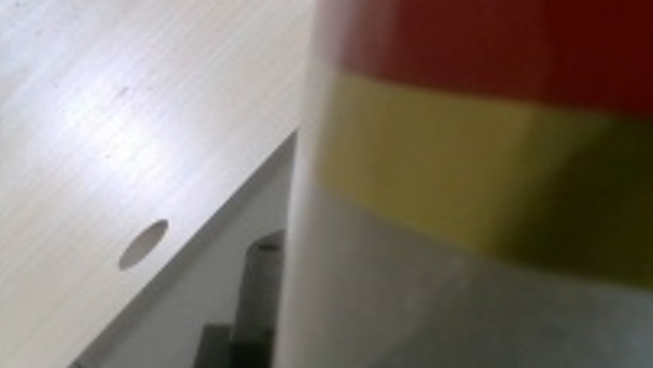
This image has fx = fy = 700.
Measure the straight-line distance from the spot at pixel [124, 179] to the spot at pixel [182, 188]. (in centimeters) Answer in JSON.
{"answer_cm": 8.8}
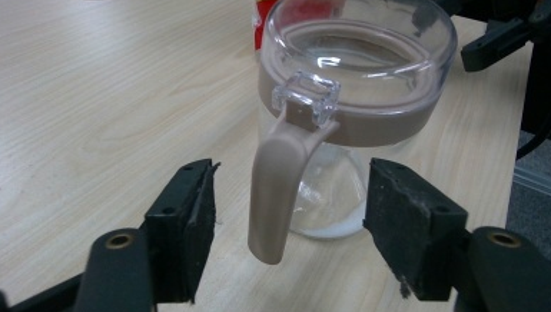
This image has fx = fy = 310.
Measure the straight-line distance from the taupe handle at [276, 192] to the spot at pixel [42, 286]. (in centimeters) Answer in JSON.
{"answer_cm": 13.1}
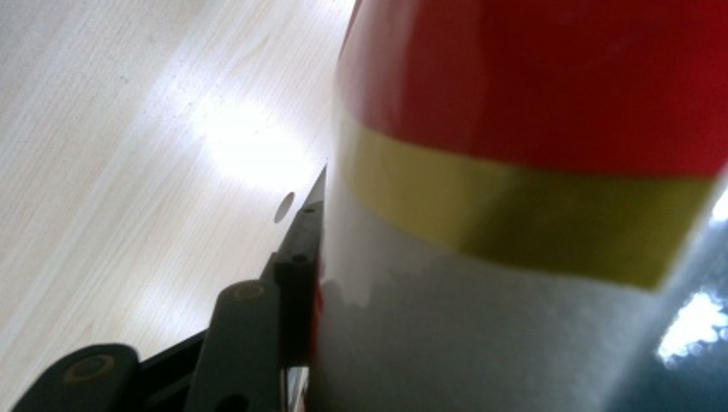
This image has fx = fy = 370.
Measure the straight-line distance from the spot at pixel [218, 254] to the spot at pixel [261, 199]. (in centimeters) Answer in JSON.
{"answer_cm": 7.3}
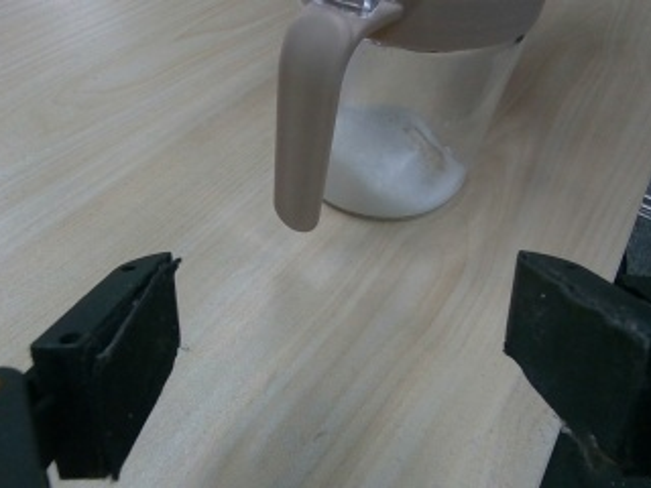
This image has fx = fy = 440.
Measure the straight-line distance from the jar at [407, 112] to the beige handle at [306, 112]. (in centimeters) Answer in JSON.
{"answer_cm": 4.8}
